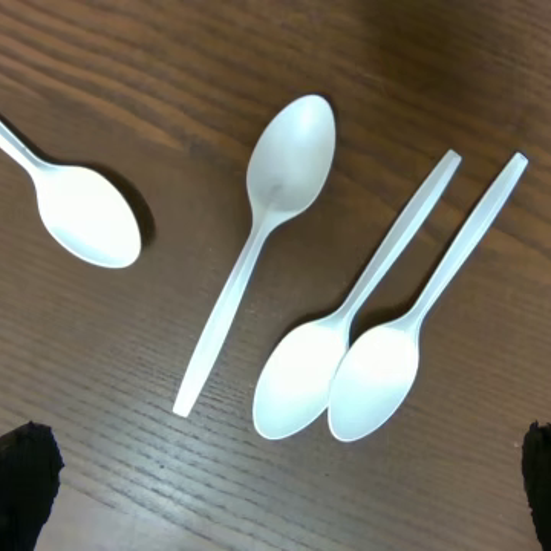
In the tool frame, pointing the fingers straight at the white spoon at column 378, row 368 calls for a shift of 5 centimetres right and 7 centimetres down.
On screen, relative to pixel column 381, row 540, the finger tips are higher.
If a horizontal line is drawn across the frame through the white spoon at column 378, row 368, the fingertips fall below it.
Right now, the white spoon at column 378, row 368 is 15 centimetres from the gripper tips.
